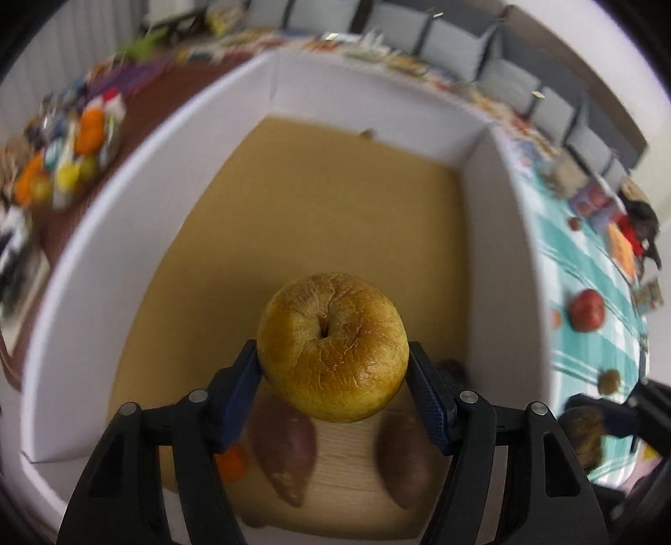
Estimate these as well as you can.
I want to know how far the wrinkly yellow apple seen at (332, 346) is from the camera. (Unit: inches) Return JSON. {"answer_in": 3}
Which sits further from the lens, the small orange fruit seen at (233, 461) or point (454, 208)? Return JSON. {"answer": "point (454, 208)"}
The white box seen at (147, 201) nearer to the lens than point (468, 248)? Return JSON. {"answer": true}
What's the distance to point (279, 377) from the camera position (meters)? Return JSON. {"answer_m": 0.09}
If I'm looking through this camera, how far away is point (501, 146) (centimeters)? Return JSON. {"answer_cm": 22}
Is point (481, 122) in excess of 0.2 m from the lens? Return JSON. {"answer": true}
